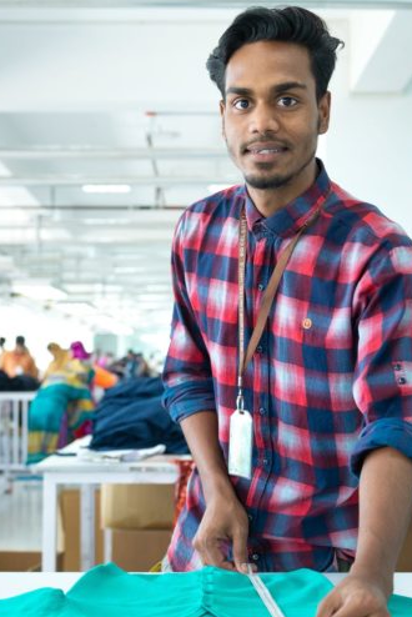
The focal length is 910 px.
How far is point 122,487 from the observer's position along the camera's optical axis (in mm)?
3994

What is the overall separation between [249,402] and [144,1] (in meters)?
3.46

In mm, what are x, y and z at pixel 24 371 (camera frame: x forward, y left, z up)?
(12636, 2512, -878)

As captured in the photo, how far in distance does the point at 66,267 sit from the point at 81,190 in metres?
5.72

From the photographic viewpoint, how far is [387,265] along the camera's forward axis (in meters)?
1.45

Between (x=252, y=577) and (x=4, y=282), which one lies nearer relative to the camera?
(x=252, y=577)

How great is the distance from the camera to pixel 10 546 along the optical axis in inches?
238

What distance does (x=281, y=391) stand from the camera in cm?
156

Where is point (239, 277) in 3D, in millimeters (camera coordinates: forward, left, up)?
(1651, -60, 54)

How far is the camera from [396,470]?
4.19 feet

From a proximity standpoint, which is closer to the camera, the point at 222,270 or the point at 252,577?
the point at 252,577

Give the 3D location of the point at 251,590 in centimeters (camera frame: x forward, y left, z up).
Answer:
(117, -6, -36)

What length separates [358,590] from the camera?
102cm

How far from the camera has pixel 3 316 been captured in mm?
28495

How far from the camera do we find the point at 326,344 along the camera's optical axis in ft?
5.01

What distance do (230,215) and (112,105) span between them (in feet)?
19.4

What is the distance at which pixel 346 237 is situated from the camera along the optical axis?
1553mm

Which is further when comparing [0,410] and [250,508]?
[0,410]

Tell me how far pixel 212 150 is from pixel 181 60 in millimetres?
1668

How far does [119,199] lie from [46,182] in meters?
3.51

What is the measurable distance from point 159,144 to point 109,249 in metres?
7.14

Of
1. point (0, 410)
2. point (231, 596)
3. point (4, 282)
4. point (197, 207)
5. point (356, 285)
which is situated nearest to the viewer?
point (231, 596)

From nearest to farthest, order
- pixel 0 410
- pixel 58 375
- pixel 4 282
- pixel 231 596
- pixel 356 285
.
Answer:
pixel 231 596
pixel 356 285
pixel 58 375
pixel 0 410
pixel 4 282
